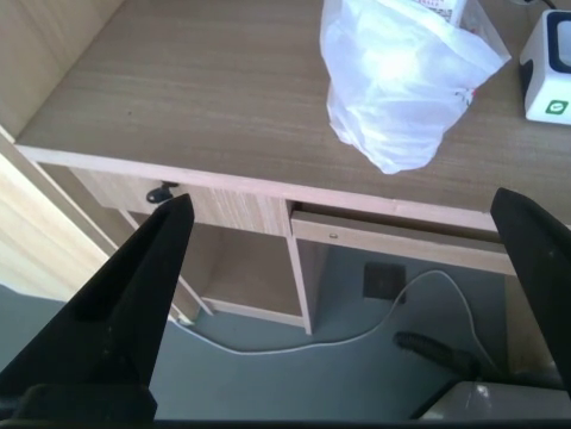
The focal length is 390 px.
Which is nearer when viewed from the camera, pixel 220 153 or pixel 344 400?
pixel 220 153

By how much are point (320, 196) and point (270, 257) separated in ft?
2.06

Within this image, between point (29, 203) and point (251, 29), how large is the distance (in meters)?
0.40

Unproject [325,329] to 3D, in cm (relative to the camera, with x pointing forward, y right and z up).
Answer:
(102.8, 10.8, -30.9)

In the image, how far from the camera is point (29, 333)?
1172mm

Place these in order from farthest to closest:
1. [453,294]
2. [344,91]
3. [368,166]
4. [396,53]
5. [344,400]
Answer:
[453,294], [344,400], [368,166], [344,91], [396,53]

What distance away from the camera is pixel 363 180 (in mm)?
399

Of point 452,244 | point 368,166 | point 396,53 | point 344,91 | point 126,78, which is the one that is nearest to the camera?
point 396,53

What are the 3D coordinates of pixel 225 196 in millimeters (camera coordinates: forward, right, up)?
(483, -73, 22)

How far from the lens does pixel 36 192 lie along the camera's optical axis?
0.54 meters

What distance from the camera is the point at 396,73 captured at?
310 mm

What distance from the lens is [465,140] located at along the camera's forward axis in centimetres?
42.0

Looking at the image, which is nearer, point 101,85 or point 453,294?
point 101,85

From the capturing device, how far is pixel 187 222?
12.4 centimetres

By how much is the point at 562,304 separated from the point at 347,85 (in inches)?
11.23

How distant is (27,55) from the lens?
0.47m

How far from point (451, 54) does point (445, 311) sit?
2.836 feet

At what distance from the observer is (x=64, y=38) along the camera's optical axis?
1.710 ft

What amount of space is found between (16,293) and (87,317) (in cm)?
142.9

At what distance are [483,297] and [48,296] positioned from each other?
1.17m

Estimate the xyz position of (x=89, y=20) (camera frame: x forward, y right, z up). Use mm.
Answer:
(558, -274, 272)

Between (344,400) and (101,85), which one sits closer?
(101,85)

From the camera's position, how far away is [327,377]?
0.96 meters
